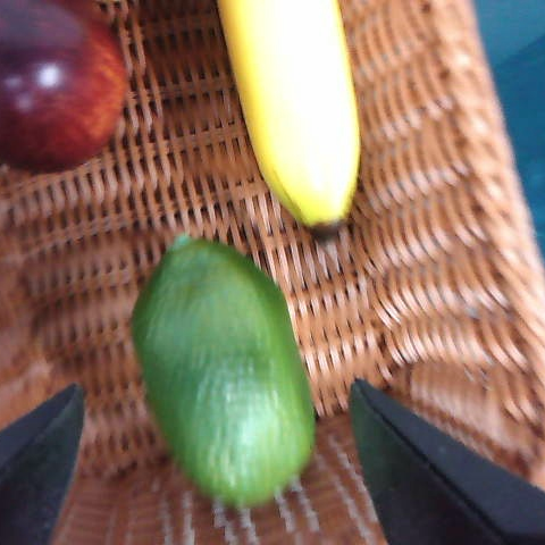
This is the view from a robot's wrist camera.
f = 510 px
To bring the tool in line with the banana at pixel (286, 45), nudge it right.
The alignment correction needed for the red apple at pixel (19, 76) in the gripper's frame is 5.8 centimetres left and 7.2 centimetres up.
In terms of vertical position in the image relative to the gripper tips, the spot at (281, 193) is further up.
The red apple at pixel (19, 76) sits 10.7 centimetres from the gripper's fingertips.
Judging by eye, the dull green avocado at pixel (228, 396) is 15.0 centimetres from the camera.
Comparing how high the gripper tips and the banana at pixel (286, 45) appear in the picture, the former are lower.
